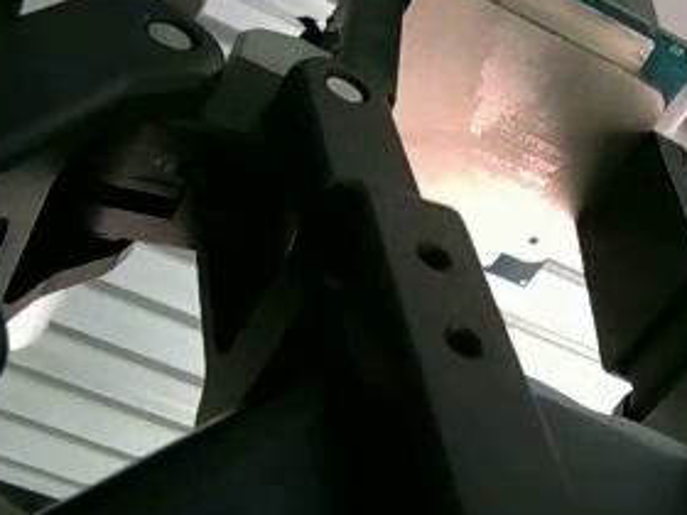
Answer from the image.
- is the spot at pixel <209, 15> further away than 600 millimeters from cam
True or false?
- False
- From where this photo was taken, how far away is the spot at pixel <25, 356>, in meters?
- 0.536 meters or so.
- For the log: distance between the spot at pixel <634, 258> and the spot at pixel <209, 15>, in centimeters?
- Approximately 29.5 centimeters.
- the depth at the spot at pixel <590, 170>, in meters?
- I'd estimate 0.146 meters.
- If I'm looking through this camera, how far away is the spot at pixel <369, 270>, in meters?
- Maybe 0.083 meters.
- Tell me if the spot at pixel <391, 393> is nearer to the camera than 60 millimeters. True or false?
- False
